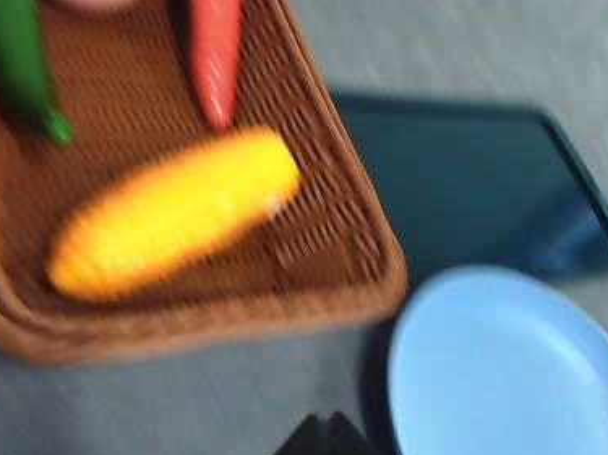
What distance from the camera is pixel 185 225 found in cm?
32.1

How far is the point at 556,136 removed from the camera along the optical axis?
0.612 meters

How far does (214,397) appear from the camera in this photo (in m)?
0.338

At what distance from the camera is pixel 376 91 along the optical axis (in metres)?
0.533

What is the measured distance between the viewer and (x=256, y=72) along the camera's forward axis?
0.426 metres

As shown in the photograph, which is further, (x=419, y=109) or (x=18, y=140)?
(x=419, y=109)

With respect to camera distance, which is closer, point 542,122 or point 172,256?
point 172,256

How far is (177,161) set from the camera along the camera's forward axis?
342 mm

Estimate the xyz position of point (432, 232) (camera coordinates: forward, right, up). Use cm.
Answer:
(47.3, 8.3, -0.3)

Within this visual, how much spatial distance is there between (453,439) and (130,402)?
17.5 centimetres

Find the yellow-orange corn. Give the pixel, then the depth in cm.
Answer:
(171, 211), 31.9 cm

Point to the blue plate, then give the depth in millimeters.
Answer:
(535, 444), 416 millimeters

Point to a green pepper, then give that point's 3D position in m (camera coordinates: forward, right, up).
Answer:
(8,13), at (0.359, -0.139, 0.101)

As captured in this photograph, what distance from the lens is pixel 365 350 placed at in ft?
1.301

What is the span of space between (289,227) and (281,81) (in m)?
0.086

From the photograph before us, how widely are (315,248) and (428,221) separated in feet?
0.416

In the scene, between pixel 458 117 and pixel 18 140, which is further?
pixel 458 117

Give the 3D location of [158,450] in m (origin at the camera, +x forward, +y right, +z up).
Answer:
(0.312, -0.062, -0.095)

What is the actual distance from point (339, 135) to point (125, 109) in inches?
4.51

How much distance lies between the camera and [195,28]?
0.418 m
